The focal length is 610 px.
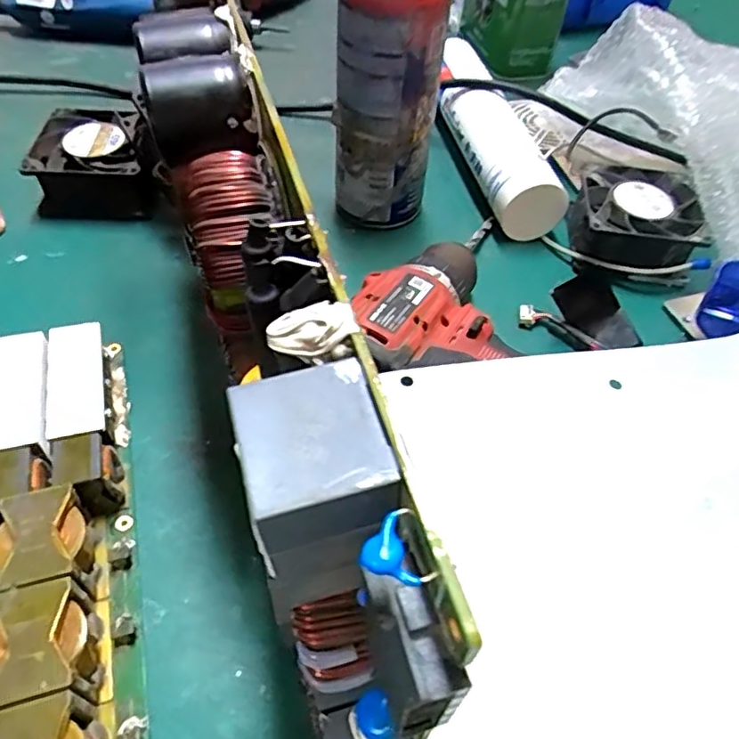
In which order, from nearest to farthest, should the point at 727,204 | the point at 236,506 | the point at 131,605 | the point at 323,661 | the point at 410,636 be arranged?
1. the point at 410,636
2. the point at 323,661
3. the point at 131,605
4. the point at 236,506
5. the point at 727,204

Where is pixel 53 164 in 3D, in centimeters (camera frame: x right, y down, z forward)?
(-21.9, -14.3, 42.2)

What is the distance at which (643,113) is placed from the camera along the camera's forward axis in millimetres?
445

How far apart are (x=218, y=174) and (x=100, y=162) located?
0.299m

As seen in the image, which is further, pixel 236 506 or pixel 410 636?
pixel 236 506

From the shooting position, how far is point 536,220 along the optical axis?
16.70 inches

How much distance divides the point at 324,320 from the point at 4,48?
660 millimetres

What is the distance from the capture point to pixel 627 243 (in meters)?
0.401

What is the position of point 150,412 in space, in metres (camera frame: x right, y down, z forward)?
(-0.121, 0.024, 0.335)

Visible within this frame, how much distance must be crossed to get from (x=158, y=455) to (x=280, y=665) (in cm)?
12.5

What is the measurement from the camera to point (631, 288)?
1.374 feet

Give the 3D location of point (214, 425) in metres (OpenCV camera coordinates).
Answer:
(-0.085, 0.030, 0.332)

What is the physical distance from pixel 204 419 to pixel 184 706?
0.460 feet

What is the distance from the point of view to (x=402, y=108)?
1.206 ft

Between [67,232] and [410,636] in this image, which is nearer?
[410,636]

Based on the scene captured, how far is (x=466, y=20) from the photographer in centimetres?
61.2

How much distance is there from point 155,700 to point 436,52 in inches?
14.18

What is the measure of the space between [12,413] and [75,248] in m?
0.167

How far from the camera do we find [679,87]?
0.396 meters

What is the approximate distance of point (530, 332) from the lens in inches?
15.45

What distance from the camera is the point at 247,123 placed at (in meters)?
0.183

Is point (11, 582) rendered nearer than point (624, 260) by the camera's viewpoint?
Yes

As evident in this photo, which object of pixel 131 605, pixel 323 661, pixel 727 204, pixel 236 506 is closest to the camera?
pixel 323 661
